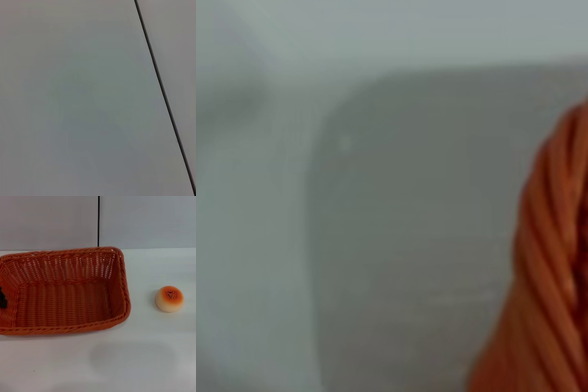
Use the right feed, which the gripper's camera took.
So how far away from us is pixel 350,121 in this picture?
About 26.4 cm.

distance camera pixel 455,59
About 28.4 cm.

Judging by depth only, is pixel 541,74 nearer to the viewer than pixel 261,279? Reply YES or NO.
NO.

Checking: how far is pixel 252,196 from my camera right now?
About 24.7 cm.

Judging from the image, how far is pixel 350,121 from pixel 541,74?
About 6.2 cm.

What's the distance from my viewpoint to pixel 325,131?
About 26.1 cm.

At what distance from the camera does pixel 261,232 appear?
About 24.4 cm.

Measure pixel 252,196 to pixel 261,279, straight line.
About 2.2 cm.

